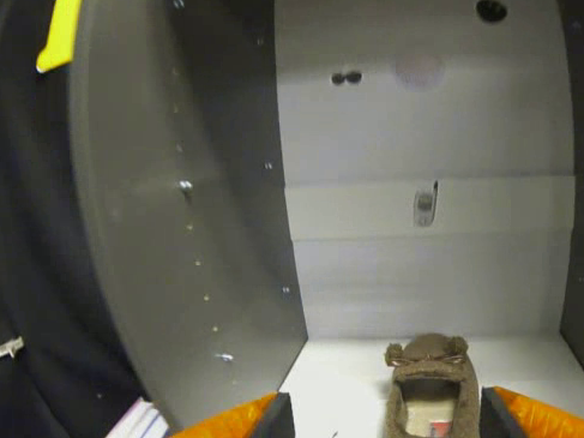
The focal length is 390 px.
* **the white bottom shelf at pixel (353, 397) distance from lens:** 353 mm
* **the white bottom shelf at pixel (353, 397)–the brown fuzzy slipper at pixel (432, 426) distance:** 94 mm
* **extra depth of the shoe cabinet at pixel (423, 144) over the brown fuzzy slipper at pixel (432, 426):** 139 mm
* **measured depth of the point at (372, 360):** 419 mm
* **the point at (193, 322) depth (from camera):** 273 mm
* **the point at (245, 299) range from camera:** 350 mm
